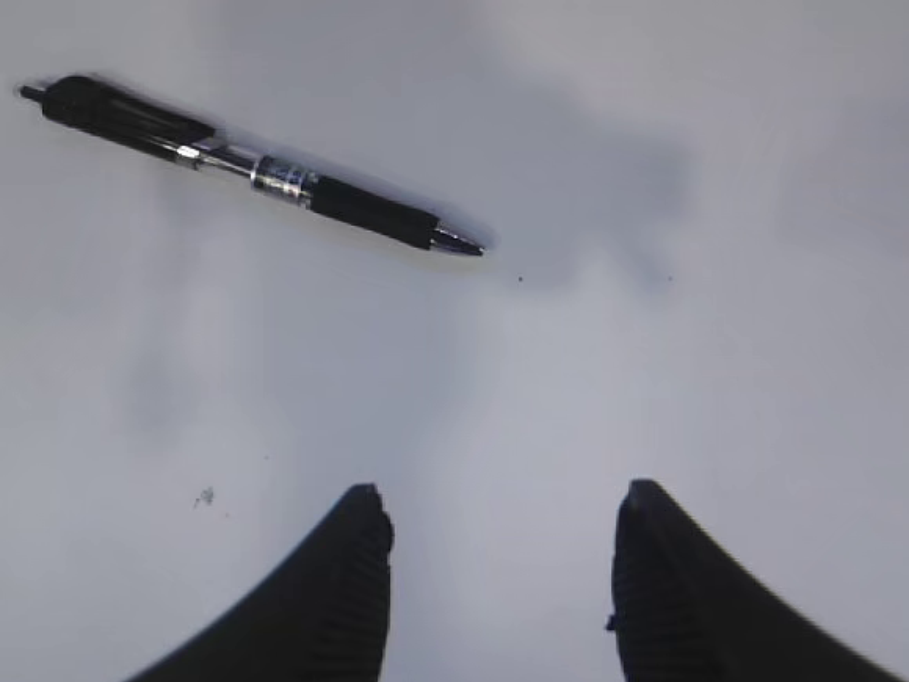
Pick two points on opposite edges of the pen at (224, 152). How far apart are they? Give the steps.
True size ~ 14.2 cm
Opposite edges: (35, 86), (469, 238)
Size in the image = sqrt((469 - 35)**2 + (238 - 86)**2) = 460 px
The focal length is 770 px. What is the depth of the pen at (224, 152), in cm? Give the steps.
Distance from the camera = focal length * true size / size in the image = 770 * 14.2 / 460 = 23.8 cm
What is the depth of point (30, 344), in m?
0.25
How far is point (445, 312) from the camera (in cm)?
24.8
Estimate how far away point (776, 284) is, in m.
0.24
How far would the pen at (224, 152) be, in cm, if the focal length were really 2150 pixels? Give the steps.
Distance from the camera = focal length * true size / size in the image = 2150 * 14.2 / 460 = 66.4 cm
